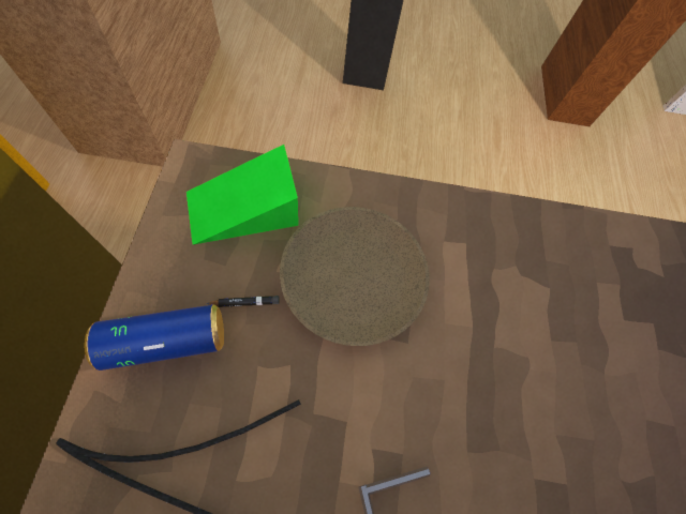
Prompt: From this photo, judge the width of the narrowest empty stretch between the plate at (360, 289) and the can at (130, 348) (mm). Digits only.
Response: 76

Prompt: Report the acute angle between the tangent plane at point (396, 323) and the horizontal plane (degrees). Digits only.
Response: 28

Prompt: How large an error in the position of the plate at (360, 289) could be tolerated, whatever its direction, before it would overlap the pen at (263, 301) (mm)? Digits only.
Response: 8

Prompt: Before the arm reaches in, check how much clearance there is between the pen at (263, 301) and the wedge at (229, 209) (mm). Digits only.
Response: 85

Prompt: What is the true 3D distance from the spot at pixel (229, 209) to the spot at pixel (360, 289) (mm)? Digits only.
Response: 201

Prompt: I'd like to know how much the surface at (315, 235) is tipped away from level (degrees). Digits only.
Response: 23

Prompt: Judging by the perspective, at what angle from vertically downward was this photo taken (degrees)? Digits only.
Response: 25

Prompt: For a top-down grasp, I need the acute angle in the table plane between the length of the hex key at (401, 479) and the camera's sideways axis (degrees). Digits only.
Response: 14

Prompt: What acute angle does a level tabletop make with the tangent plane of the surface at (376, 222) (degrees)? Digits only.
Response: 28

